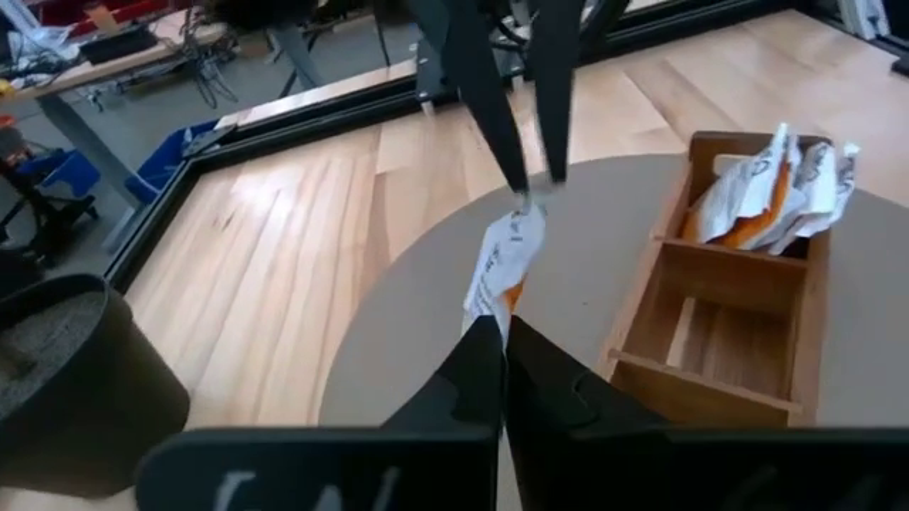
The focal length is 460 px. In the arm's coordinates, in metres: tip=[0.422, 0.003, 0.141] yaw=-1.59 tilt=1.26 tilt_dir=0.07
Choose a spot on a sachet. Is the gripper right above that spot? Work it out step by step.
Sachet: pixel (500, 270)
Going straight down, the gripper lands: below the image
Error right in the image ≈ 0.004 m
Error up in the image ≈ 0.010 m
Image right, in the arm's axes = (cos(yaw), sin(yaw)) = (cos(-1.59), sin(-1.59)) = (-0.019, -1.000)
Image up, in the arm's axes = (-sin(yaw), cos(yaw)) = (1.000, -0.019)
Move = error right × image right + error up × image up = 0.004 × (-0.019, -1.000) + 0.010 × (1.000, -0.019) = (0.010, -0.004) m
Goal = tip + move = (0.422, 0.003) + (0.010, -0.004) = (0.432, -0.001) m
Length of the move = √(0.010² + (-0.004)²) = 0.011 m
Lined up (within 0.02 m)? 0.011 < 0.02, so yes
